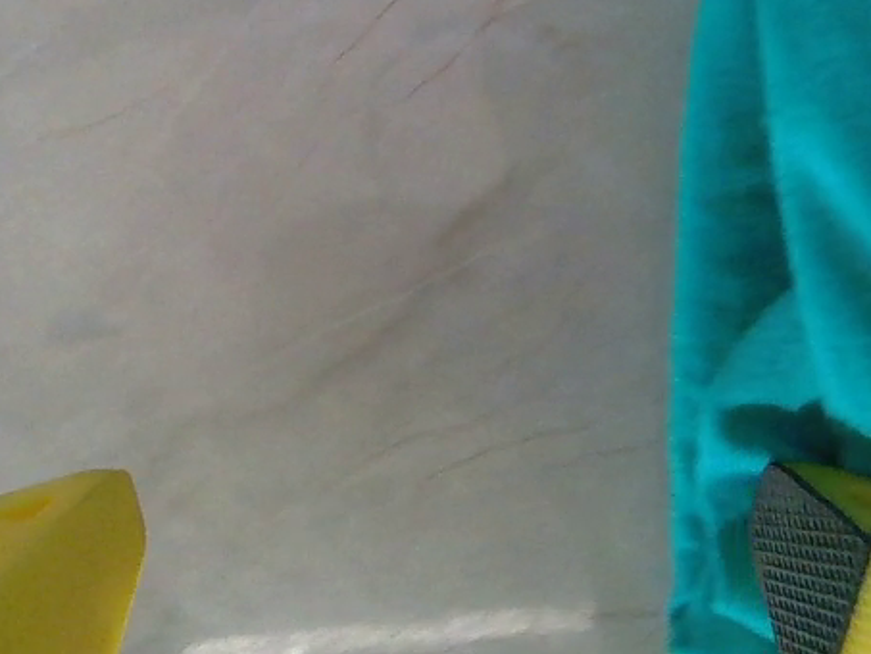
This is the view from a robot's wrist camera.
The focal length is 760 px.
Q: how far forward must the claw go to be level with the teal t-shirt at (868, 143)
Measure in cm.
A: 0.8 cm from the fingertips.
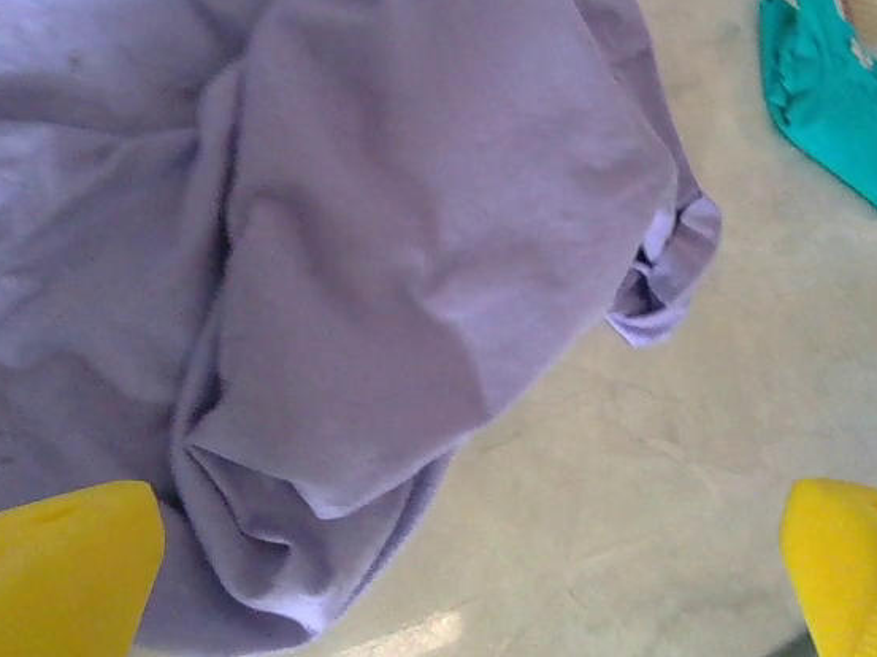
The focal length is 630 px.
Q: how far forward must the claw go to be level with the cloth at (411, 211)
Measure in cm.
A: 15.3 cm from the fingertips.
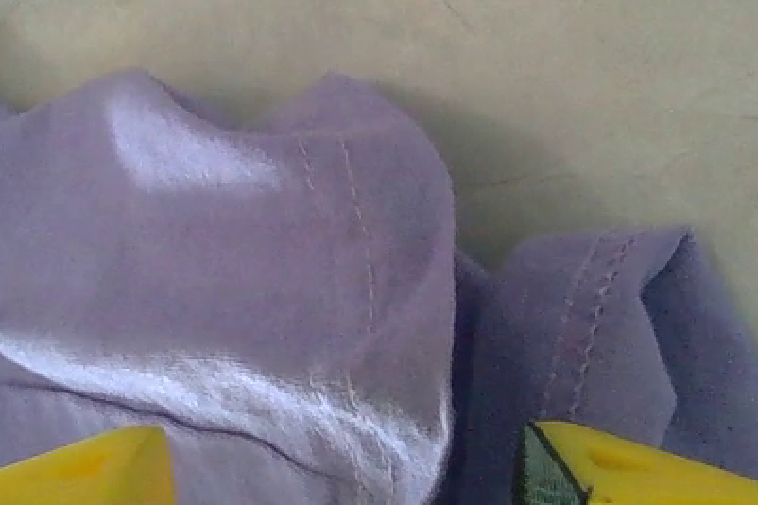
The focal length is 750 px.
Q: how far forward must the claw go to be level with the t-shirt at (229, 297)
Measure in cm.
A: 5.1 cm from the fingertips.
